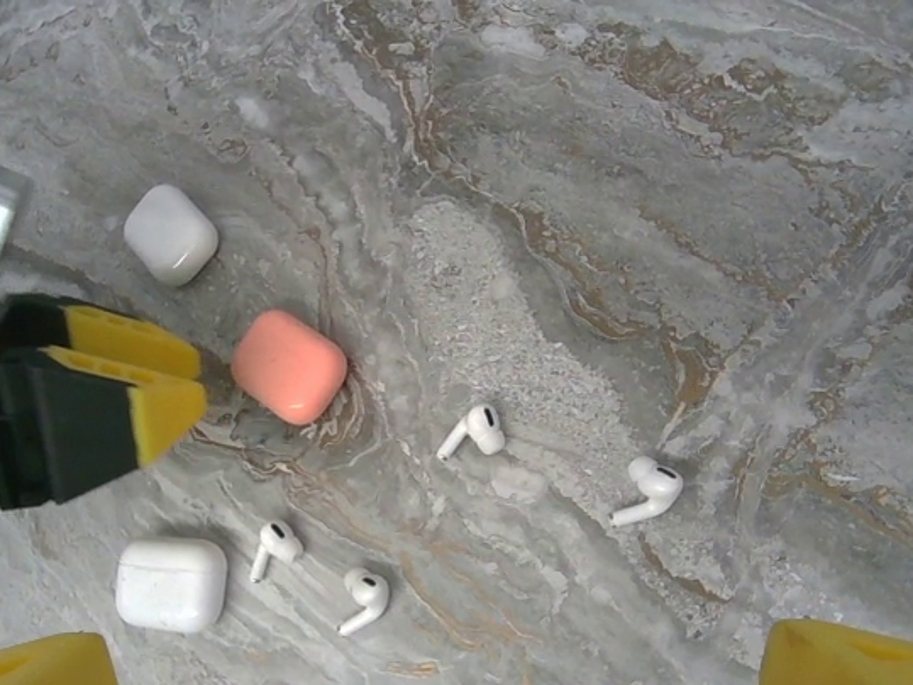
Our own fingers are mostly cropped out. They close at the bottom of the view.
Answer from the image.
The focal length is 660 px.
- the small white rounded case at pixel x=170, y=233 horizontal side vs hand: Left
- fingertip advance needed to reach the white stemmed earbuds at pixel x=473, y=429: 0.19 m
- lateral gap from the gripper to the white stemmed earbuds at pixel x=473, y=429: 0.02 m right
